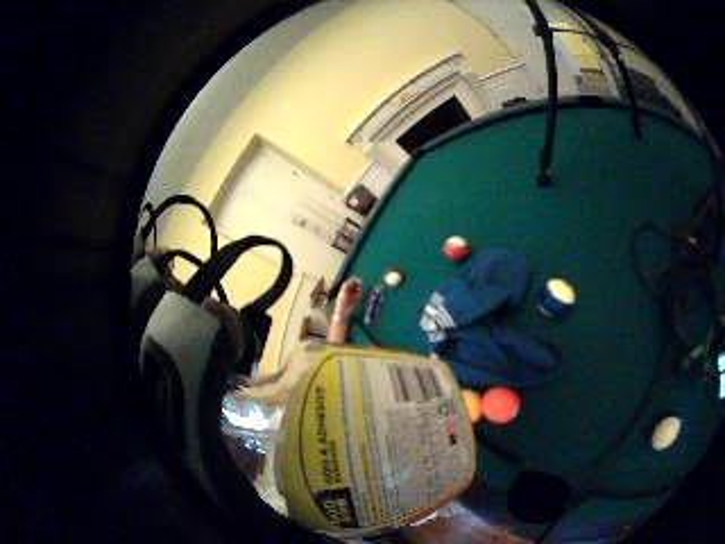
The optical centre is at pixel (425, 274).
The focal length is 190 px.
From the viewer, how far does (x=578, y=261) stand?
0.250 m

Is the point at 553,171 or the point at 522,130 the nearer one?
the point at 553,171

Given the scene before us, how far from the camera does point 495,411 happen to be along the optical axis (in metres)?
0.201

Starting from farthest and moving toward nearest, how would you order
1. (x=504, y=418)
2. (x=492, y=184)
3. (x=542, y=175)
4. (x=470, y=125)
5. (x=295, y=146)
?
(x=295, y=146)
(x=470, y=125)
(x=492, y=184)
(x=542, y=175)
(x=504, y=418)

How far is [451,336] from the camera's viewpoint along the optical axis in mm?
314

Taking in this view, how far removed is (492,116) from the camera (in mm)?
709

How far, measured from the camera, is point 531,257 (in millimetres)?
320

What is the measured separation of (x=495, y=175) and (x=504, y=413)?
0.606 m

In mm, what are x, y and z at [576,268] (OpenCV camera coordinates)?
(260, -10, 249)

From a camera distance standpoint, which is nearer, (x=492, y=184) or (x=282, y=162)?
(x=492, y=184)

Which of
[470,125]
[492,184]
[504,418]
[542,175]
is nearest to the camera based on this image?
[504,418]

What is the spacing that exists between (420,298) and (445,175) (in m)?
0.572

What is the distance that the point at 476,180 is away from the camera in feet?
1.837

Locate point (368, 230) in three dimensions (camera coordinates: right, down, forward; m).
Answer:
(-0.308, -0.239, 0.956)

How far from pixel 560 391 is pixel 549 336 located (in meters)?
0.090

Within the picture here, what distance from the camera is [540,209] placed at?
34.9 centimetres

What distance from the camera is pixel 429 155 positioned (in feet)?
3.564

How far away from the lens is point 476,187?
53.9cm

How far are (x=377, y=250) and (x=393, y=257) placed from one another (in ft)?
0.535

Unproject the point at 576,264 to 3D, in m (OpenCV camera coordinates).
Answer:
(0.262, -0.018, 0.252)

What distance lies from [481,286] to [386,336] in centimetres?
32.2

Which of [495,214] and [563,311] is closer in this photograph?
[563,311]

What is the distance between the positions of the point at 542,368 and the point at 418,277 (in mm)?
378
